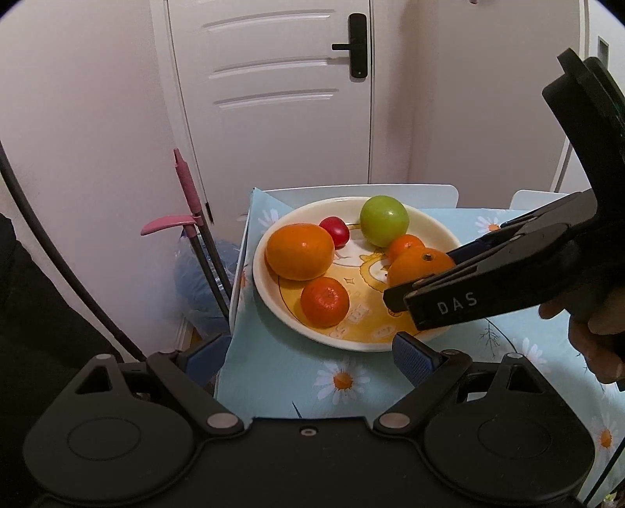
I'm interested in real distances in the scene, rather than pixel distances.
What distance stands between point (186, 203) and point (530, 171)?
126.6cm

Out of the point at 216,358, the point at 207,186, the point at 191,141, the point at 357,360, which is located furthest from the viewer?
the point at 207,186

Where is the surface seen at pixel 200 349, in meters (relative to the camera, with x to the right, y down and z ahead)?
(-0.046, 0.034, 0.114)

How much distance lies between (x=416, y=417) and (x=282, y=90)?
1170 mm

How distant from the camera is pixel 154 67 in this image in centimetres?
77.9

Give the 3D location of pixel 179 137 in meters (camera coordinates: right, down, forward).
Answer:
(-0.545, -0.559, 1.048)

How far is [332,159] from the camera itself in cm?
118.7

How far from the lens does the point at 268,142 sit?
111.6 centimetres

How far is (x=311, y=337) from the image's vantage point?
0.195m

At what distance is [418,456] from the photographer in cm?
4.8

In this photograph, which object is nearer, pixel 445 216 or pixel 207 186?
pixel 445 216

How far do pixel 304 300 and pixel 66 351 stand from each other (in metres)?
0.379

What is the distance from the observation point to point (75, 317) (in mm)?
374

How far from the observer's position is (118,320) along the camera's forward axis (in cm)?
66.5

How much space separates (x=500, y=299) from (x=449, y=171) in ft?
3.039

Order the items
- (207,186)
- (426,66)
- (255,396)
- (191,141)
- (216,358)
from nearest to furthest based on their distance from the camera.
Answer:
(216,358)
(255,396)
(426,66)
(191,141)
(207,186)

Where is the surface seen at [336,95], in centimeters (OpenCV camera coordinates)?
(10.6, -68.1, 98.8)

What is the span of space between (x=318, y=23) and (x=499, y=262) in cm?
113.0

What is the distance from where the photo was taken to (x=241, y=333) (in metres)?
0.210

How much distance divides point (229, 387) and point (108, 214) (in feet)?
2.315

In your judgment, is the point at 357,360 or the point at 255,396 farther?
the point at 357,360

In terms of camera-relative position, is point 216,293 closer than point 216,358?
No

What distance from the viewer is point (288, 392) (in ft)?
0.653
